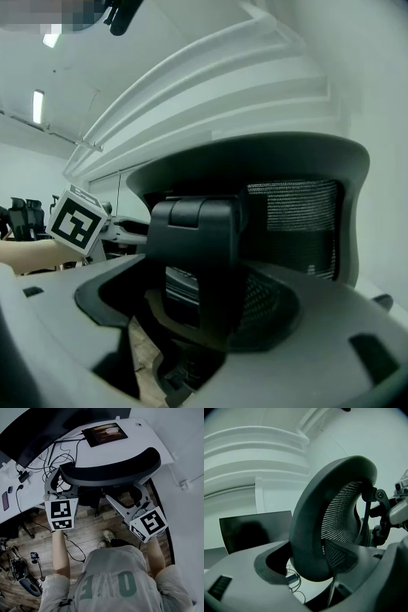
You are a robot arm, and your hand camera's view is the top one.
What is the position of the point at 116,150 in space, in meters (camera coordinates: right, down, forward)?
(-1.261, -0.783, 1.506)

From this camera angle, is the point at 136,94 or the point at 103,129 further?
the point at 103,129

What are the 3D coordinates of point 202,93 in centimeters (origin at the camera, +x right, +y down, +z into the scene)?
(1.6, -86.2, 82.0)

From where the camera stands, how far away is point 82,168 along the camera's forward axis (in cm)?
207.5

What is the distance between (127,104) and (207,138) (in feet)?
2.71

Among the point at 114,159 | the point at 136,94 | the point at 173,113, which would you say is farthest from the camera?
the point at 114,159

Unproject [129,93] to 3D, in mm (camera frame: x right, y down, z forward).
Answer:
(-553, -859, 688)

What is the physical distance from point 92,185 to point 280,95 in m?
3.75

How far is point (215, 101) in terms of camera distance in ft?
2.83

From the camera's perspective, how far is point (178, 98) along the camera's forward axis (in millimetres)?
855

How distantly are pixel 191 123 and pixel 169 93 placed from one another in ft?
1.17

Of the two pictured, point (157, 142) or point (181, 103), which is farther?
point (157, 142)

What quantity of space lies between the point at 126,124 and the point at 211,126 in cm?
88.8

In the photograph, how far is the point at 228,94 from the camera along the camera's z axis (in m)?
0.80

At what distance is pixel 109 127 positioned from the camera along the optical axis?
114.1 cm

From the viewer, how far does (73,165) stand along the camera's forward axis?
1.92 m

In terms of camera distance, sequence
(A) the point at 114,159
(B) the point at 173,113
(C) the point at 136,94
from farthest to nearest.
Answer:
(A) the point at 114,159 > (B) the point at 173,113 > (C) the point at 136,94

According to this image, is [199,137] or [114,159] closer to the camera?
[199,137]

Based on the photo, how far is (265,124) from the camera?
0.82 meters

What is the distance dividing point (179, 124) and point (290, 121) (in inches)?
36.97

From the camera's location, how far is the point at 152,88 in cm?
73.8

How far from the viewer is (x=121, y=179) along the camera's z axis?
184.5 centimetres

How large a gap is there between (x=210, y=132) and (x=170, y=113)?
0.43 metres
